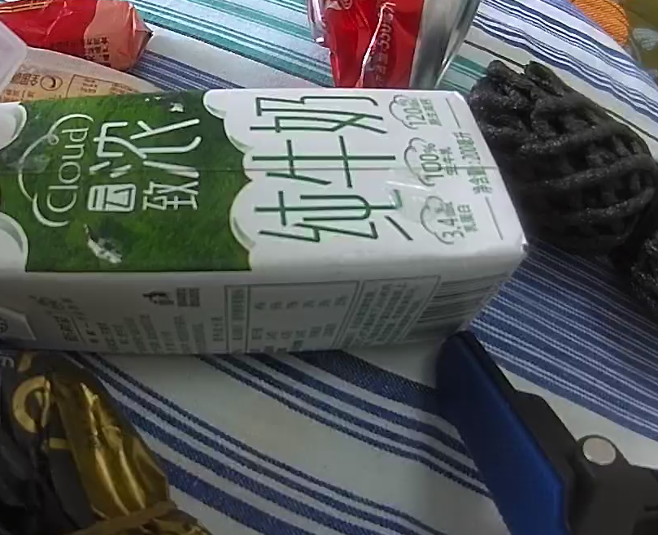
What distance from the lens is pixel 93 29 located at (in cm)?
12.8

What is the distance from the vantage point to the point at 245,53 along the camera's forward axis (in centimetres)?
16.6

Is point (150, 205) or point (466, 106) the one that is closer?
point (150, 205)

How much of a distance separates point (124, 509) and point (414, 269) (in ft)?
0.211

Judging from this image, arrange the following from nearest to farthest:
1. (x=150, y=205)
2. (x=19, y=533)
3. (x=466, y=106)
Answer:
1. (x=19, y=533)
2. (x=150, y=205)
3. (x=466, y=106)

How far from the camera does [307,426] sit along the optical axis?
0.109 m

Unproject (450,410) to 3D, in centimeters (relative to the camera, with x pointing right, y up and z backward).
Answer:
(3.0, -3.4, -11.4)

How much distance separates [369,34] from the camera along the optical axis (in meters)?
0.128

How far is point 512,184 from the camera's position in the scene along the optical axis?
12.7 centimetres

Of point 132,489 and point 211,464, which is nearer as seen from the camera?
point 132,489

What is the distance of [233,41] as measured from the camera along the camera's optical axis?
169mm

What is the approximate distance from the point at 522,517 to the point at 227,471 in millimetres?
62

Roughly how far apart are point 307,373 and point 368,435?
0.067 feet

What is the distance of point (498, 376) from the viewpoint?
100 mm

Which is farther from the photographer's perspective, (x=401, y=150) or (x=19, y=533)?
(x=401, y=150)

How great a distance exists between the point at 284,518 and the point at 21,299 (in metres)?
0.071

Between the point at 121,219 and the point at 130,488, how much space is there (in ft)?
0.156

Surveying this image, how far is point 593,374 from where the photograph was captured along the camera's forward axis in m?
0.126

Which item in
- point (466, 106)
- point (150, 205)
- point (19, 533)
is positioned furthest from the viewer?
point (466, 106)

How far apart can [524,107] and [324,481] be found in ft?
0.331

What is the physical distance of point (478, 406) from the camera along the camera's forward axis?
101mm

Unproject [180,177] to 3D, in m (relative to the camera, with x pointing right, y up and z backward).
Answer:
(-0.027, 0.016, -0.088)

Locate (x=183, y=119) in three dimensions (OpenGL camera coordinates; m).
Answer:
(-0.029, 0.030, -0.094)
